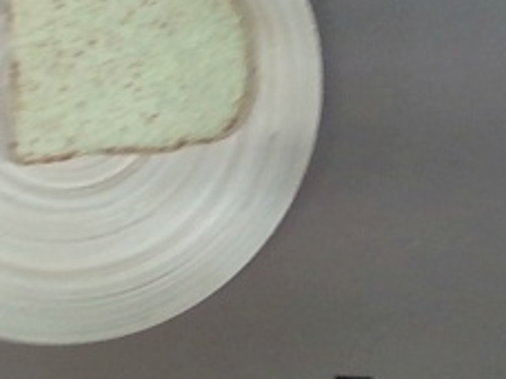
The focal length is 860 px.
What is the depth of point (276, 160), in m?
0.529
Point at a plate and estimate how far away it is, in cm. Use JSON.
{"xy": [96, 247], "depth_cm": 53.7}
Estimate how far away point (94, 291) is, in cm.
53.5
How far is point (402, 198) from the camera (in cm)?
57.8
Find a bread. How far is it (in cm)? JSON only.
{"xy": [132, 58], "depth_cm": 50.5}
